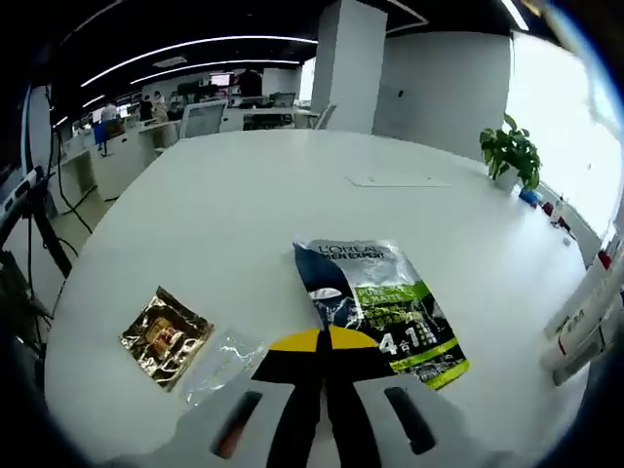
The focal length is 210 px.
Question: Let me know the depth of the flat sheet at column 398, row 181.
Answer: 39.4 cm.

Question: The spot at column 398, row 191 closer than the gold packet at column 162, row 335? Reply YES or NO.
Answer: NO.

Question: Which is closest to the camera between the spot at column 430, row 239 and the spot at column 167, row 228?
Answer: The spot at column 167, row 228.

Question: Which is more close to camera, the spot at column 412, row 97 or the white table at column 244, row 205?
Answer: The white table at column 244, row 205.

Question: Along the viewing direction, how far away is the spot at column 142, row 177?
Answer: 32.2 cm.

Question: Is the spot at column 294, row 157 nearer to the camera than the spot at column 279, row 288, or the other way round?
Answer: The spot at column 279, row 288.

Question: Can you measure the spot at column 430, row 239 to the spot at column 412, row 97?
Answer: 331.2 cm.

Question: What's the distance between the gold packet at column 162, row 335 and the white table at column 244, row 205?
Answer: 18.9 cm.

